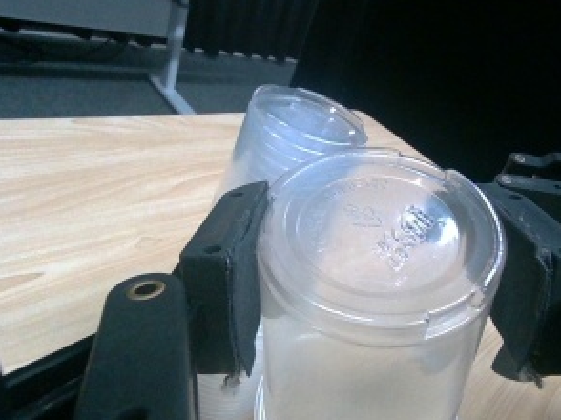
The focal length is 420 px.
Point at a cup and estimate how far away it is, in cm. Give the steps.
Pixel: (380, 247)
Endpoints: (259, 289), (492, 292)
Apparent span = sqrt((492 - 259)^2 + (292 - 289)^2) = 233 px
Real span: about 4.6 cm
Distance from the camera = focal length * real span / apparent span = 420 * 4.6 / 233 = 8.3 cm
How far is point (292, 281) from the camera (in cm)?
7.9
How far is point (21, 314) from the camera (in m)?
0.245
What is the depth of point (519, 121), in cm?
116.0
